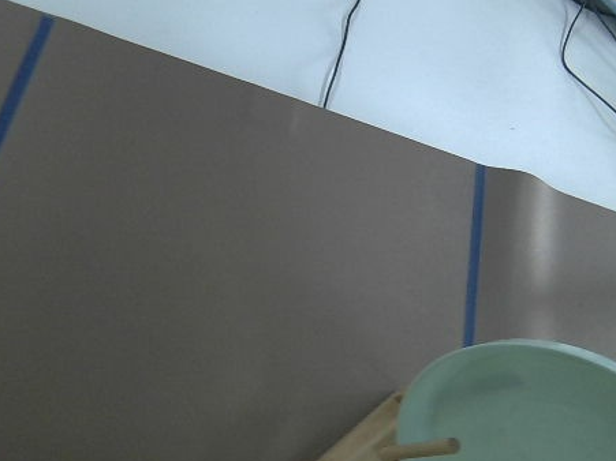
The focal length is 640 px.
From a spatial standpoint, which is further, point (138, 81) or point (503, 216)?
point (503, 216)

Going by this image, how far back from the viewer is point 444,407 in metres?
0.373

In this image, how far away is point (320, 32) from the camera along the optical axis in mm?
736

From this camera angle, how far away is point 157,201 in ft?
1.602

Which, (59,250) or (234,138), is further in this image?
(234,138)

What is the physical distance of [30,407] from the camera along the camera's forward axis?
40.8cm

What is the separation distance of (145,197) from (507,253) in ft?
1.066

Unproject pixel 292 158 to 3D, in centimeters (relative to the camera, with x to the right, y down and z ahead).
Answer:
(-1.2, -6.0, 54.1)

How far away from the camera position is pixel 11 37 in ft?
1.633

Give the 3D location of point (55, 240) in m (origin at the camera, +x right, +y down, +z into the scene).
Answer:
(-0.176, 0.007, 0.452)

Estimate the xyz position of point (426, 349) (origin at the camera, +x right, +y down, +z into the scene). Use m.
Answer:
(0.099, 0.099, 0.519)

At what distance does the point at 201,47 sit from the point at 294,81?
10.2cm

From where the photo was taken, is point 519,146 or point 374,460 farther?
point 519,146

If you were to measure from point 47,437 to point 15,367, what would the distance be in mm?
49

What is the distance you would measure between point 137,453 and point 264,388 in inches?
3.84

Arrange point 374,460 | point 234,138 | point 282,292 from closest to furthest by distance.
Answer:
point 374,460 < point 282,292 < point 234,138

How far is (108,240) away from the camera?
465mm

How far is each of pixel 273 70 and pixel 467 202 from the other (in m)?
0.258

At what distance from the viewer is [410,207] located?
563 millimetres

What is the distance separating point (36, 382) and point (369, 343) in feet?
0.795

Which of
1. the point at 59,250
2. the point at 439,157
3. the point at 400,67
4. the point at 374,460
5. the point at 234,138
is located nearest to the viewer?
the point at 374,460

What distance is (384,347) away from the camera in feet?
1.664

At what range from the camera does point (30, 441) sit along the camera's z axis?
0.401 meters
